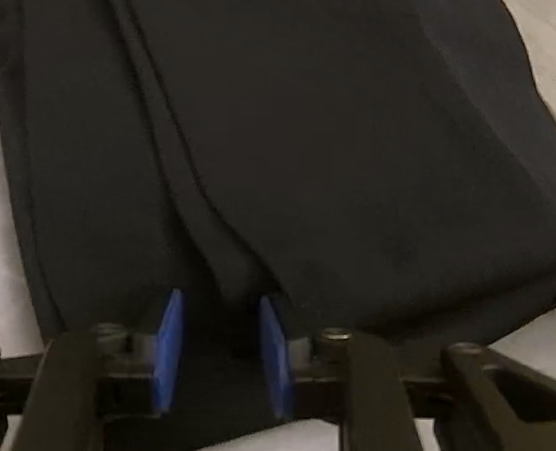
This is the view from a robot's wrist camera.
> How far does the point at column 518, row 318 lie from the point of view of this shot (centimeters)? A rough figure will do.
24
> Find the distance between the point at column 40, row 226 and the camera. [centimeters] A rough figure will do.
15
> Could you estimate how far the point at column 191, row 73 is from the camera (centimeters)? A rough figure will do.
20
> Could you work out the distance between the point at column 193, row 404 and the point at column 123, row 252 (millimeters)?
44
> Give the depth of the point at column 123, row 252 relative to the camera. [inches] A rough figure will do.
6
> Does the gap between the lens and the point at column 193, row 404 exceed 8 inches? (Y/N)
N
